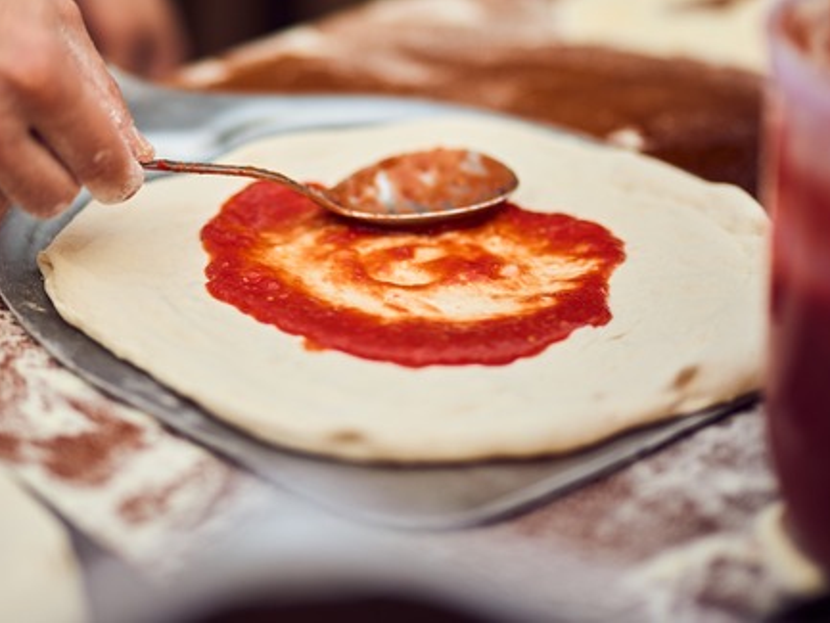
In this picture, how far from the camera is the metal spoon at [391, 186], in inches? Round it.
Roughly 35 in

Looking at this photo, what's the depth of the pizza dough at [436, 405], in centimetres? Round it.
Roughly 74 cm

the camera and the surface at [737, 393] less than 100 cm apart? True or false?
True

